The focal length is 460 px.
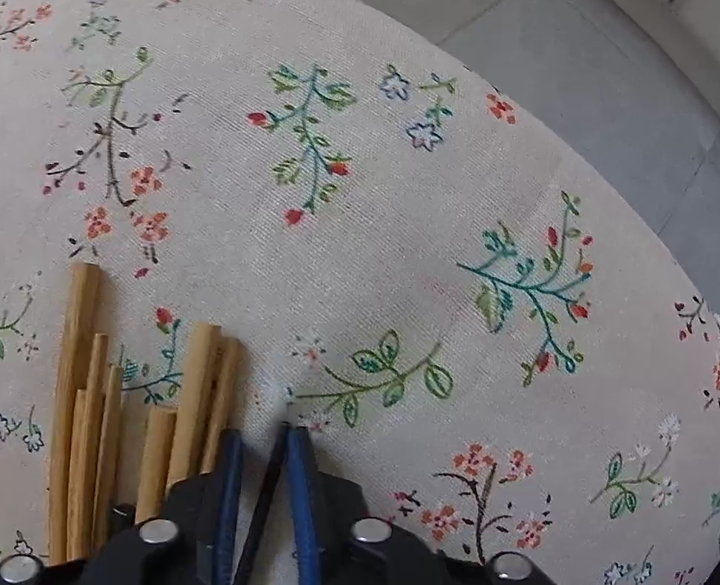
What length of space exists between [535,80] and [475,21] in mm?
92

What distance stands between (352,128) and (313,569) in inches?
4.52

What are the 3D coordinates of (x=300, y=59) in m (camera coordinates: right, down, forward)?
(-0.016, -0.076, 0.133)

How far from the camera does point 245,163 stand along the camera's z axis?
12.8 centimetres

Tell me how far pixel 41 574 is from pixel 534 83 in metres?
0.523

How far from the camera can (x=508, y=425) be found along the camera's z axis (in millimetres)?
122

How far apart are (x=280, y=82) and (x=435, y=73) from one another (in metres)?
0.049

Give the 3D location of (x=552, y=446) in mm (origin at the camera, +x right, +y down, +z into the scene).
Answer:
(59, 43, 122)

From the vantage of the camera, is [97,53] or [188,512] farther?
[97,53]

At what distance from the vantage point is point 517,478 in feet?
0.396

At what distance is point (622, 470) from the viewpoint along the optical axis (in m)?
0.122

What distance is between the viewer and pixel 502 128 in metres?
0.132

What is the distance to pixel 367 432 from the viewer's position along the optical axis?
121mm

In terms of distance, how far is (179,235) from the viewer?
0.125 meters

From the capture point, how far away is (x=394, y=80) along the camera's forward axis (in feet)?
0.435

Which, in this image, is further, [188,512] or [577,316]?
[577,316]

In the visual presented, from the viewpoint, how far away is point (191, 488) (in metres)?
0.085

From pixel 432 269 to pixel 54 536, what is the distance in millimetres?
142

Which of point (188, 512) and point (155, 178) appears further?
point (155, 178)

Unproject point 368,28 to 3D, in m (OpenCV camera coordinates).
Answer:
(0.007, -0.089, 0.136)
